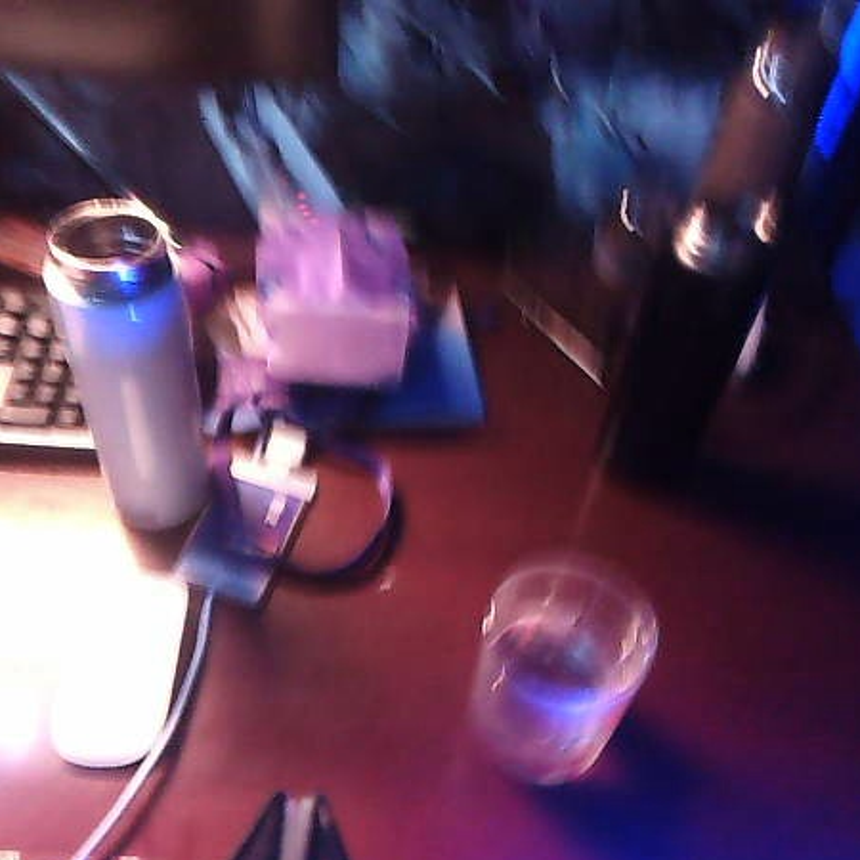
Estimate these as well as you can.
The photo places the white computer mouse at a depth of 47.8 cm.
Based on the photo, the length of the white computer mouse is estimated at 10.5 cm.
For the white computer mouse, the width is 6.2 cm.
